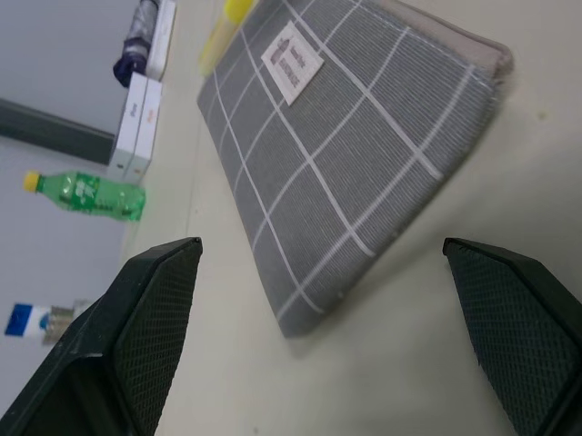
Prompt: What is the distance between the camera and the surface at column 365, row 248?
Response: 11.5 cm.

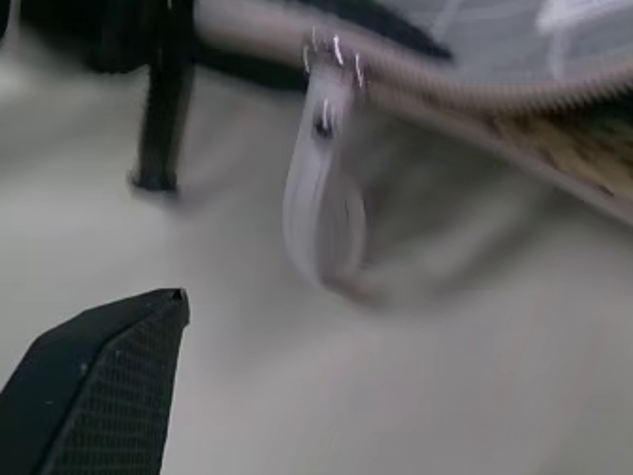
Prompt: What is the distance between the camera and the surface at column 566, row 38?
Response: 16.5 cm.

